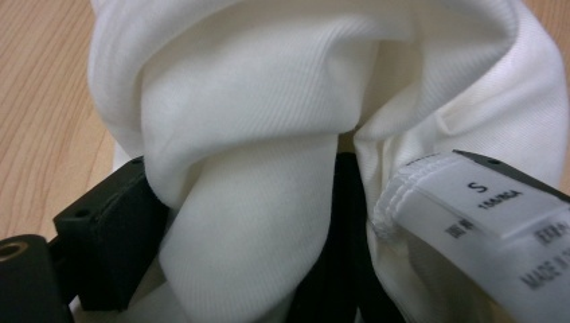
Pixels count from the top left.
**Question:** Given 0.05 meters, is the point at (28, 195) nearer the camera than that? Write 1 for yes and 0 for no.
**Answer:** 0

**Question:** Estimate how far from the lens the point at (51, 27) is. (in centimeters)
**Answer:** Approximately 13.5 centimeters.

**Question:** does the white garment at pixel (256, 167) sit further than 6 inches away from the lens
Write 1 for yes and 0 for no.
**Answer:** 0

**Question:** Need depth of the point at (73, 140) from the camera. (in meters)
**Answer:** About 0.123 meters from the camera.

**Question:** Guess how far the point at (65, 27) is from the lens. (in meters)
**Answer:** Depth: 0.135 meters.

